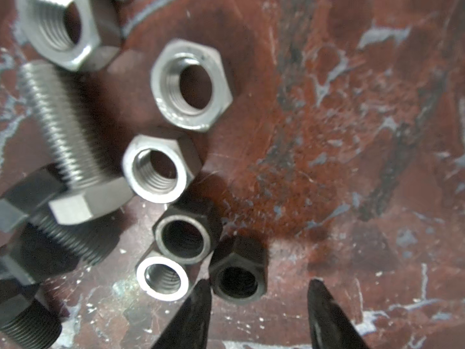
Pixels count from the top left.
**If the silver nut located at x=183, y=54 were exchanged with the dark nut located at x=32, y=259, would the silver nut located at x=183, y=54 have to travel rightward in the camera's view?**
No

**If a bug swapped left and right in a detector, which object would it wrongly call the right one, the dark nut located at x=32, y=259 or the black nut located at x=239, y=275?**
The dark nut

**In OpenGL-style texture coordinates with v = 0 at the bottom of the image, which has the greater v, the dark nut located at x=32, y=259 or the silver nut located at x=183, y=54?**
The silver nut

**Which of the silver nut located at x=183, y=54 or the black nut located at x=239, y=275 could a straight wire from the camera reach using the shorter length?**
The silver nut

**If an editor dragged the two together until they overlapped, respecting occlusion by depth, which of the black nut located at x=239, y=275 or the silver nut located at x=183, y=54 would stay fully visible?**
The silver nut

